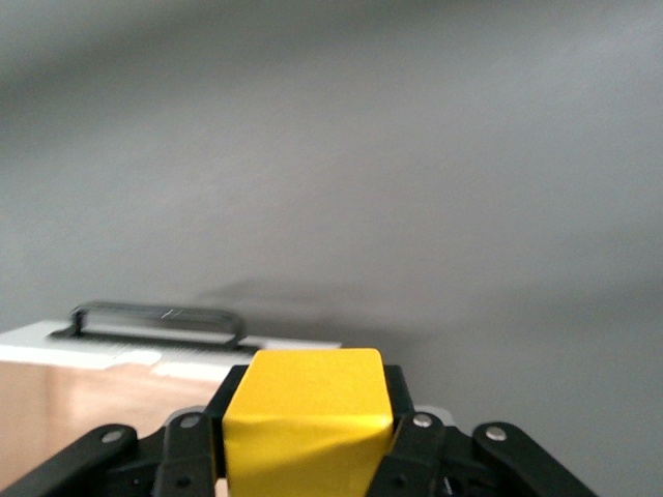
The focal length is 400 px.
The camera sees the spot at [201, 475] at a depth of 8.8 cm.
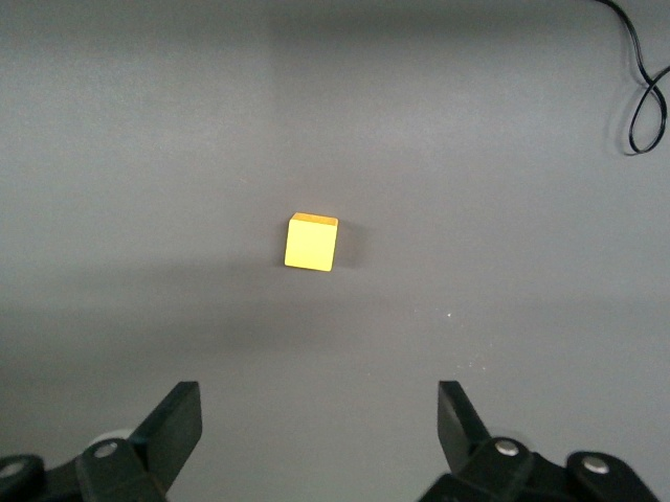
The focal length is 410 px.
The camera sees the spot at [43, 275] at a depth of 48.5 cm.
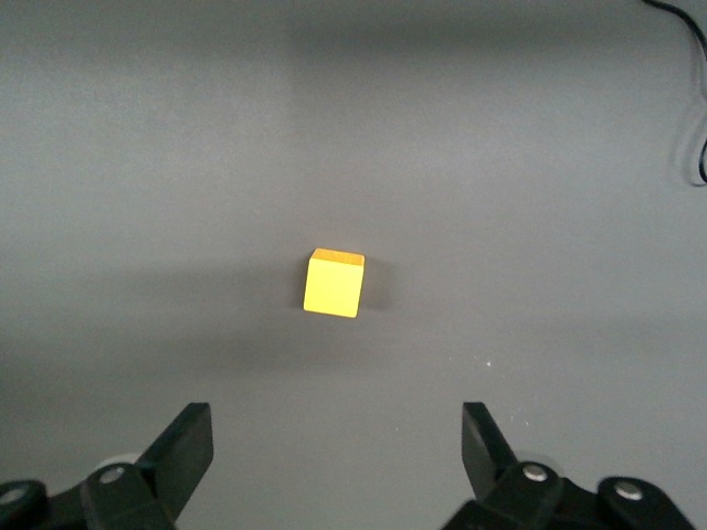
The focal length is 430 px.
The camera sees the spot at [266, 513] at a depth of 51.0 cm.
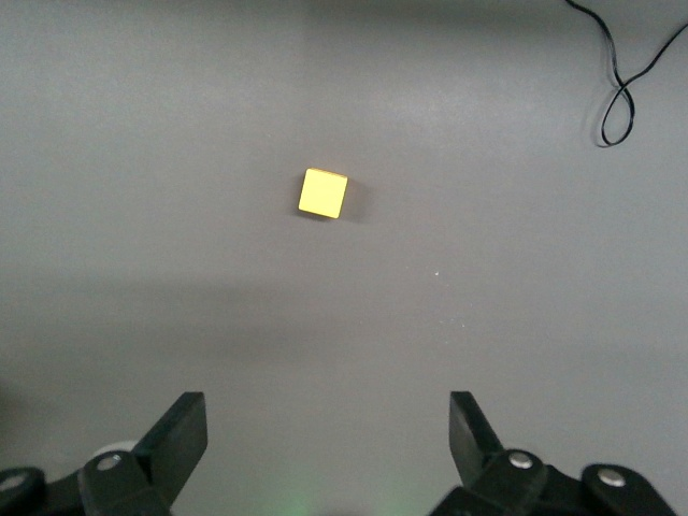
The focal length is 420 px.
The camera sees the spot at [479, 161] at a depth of 54.3 cm.
